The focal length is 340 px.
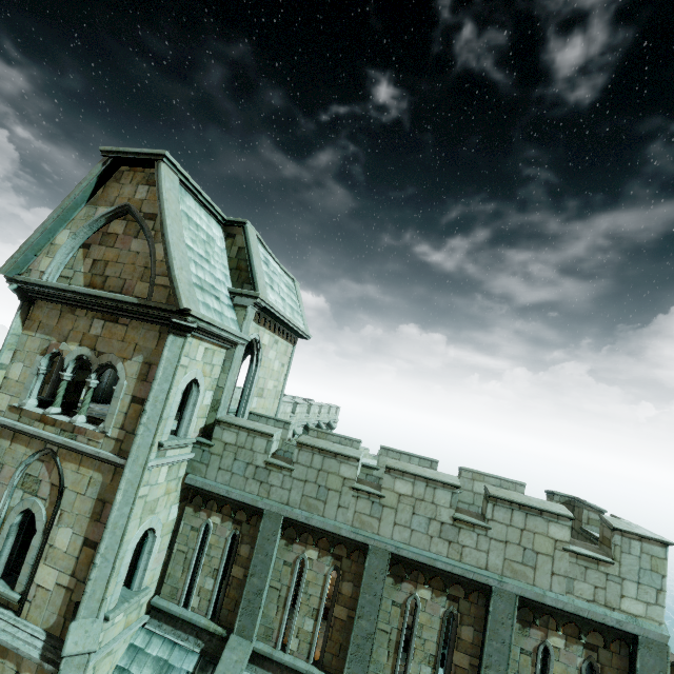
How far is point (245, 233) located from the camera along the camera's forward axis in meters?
12.9

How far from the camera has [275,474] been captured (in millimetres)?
10266

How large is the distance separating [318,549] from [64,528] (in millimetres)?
6723

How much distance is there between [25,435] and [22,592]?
3953mm

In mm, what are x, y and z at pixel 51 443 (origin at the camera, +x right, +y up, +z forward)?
(-7961, -2976, 9383)

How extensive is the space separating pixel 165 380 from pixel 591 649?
1251cm

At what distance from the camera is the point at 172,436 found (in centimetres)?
1034

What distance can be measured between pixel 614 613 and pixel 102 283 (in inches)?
635

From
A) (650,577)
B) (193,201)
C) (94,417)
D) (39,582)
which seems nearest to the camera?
(650,577)

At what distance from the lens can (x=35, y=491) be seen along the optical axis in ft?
30.4

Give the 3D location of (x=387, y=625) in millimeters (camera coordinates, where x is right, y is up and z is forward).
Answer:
(1341, -7719, 9031)

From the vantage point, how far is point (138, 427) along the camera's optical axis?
8.75 metres

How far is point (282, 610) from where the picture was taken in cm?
960

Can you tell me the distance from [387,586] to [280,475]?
13.7ft

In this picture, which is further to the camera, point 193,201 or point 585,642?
point 193,201

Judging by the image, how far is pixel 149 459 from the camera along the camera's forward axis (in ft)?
29.0

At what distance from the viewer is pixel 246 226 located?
12.9 m

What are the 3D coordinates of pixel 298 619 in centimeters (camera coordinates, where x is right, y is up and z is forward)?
(-108, -794, 947)

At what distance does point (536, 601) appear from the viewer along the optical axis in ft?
27.4

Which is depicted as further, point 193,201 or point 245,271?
point 245,271

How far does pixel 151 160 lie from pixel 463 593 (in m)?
15.0

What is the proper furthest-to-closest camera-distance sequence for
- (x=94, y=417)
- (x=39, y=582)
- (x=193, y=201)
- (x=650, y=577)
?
(x=94, y=417) → (x=193, y=201) → (x=39, y=582) → (x=650, y=577)
